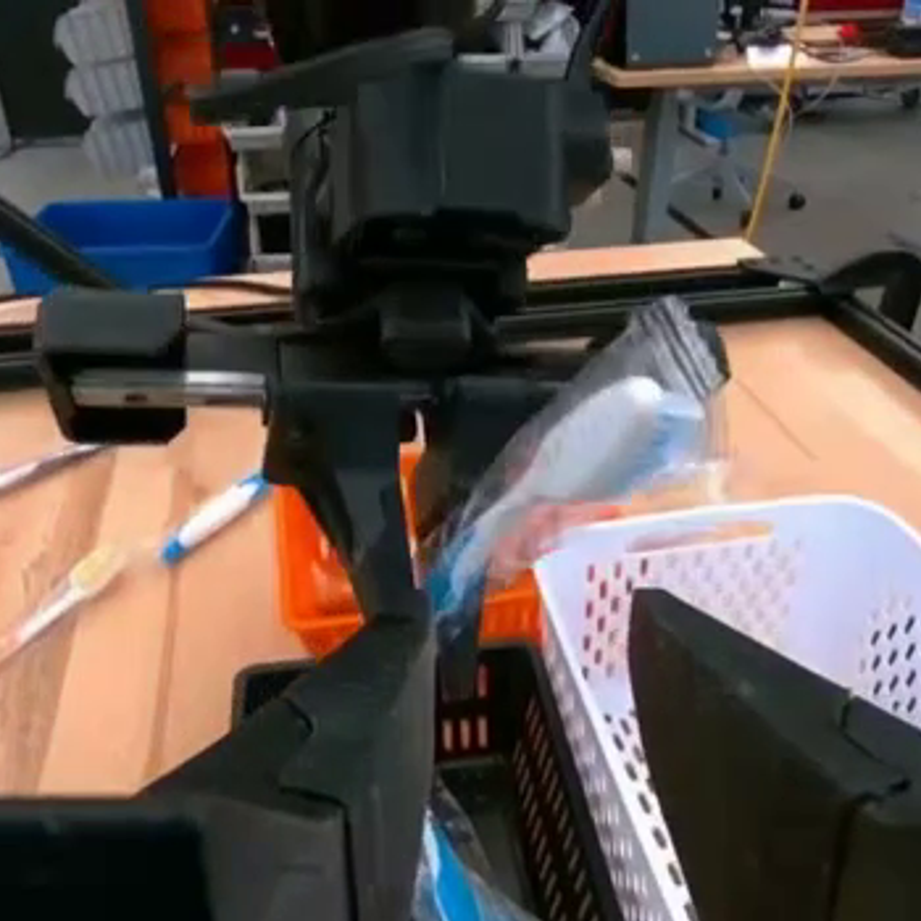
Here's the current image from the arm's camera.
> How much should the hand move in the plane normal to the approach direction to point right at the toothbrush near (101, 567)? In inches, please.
left by 7.5 inches, then down by 5.6 inches
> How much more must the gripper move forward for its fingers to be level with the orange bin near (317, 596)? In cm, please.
23.8 centimetres
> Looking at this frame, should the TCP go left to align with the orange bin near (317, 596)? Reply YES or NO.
YES
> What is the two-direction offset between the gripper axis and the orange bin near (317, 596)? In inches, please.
left by 2.7 inches, then down by 5.0 inches
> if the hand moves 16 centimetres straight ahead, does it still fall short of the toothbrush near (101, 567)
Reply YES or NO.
YES
